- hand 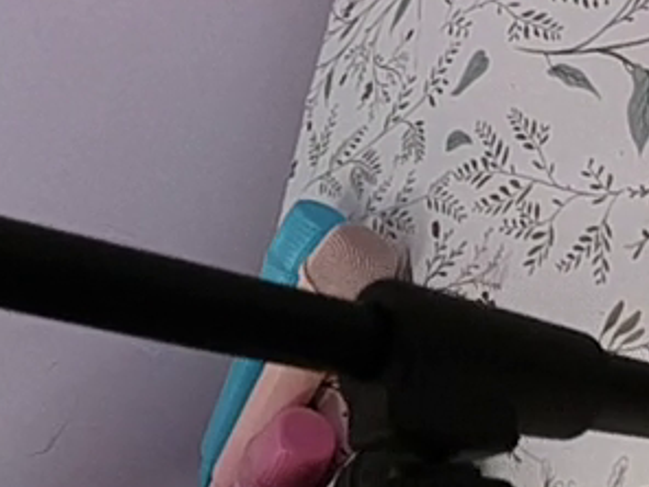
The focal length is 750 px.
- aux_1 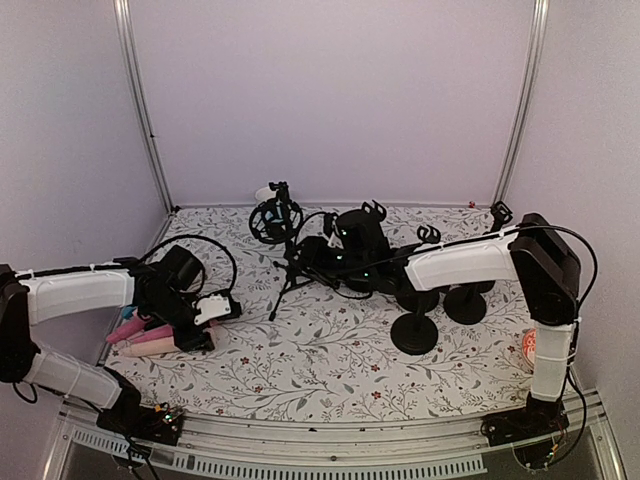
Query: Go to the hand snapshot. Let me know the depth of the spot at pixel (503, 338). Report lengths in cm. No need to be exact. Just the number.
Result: 10
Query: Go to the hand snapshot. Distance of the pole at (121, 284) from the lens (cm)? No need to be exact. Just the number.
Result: 8
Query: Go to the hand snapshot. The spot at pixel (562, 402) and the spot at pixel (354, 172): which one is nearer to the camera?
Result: spot at pixel (562, 402)
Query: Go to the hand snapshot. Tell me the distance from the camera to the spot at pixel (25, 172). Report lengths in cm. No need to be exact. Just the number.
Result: 56
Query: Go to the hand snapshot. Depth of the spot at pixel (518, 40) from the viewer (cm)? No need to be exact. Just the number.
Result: 36
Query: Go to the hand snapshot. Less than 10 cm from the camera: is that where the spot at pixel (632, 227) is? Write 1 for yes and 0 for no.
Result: 0
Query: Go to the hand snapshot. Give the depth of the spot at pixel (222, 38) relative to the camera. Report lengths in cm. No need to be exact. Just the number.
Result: 64
